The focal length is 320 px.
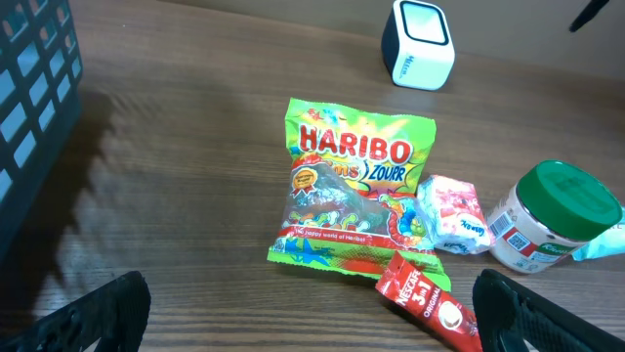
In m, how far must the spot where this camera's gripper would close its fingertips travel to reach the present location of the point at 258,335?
0.138

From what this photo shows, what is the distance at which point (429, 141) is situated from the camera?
29.5 centimetres

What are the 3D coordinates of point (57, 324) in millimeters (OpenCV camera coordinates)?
(-52, 30, 64)

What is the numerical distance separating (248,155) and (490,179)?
281 mm

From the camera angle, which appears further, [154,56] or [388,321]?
[154,56]

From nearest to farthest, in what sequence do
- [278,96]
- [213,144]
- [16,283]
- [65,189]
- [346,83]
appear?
1. [16,283]
2. [65,189]
3. [213,144]
4. [278,96]
5. [346,83]

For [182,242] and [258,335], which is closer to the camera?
[258,335]

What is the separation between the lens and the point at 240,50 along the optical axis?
455 mm

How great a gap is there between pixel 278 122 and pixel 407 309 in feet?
0.768

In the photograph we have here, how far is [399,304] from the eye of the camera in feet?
0.735

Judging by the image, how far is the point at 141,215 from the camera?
9.80 inches

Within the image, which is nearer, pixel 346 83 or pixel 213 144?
pixel 213 144

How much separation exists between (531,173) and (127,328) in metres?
0.290

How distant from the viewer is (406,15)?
0.469 m

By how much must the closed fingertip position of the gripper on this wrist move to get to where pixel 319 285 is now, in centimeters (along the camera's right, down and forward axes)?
(0.5, 4.9, 14.6)

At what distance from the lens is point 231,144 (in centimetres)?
32.3

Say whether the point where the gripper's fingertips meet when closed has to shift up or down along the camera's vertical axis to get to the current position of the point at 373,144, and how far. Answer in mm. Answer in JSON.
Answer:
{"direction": "up", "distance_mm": 64}

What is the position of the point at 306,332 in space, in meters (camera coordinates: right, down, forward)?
(-0.005, 0.107, 0.216)

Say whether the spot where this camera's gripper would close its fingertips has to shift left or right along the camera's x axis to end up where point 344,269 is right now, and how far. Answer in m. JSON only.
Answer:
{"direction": "right", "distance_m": 0.023}

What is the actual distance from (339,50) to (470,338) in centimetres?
44.7

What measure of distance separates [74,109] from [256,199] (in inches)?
7.39

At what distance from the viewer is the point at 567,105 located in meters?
0.565

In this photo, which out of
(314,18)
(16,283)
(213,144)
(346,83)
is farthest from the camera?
(314,18)

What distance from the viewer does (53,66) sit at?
23.4cm

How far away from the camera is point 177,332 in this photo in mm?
200

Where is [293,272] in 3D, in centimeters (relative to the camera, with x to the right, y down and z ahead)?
(-1.6, 7.3, 24.3)

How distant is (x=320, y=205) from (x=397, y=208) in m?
0.067
